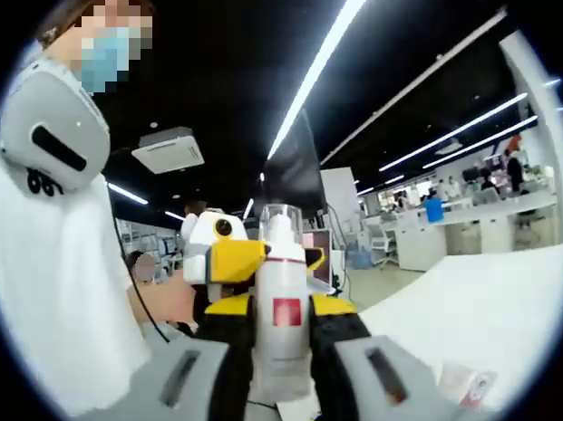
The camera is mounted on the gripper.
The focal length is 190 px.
[request] what depth is the white spray bottle at pixel (284, 311) at
[reply] 0.3 feet.
[request] dist point (143, 230) to the white spray bottle at pixel (284, 311)?
[reply] 22.8 feet.
[request] Estimate how far from the lens point (224, 262) is.
[reply] 0.4 feet.
[request] Which one is more distant from the lens: point (350, 217) or point (208, 330)?
[reply] Point (350, 217).
[request] Relative to point (155, 177), how far back does point (143, 230) sit?
[reply] 6.0 feet.
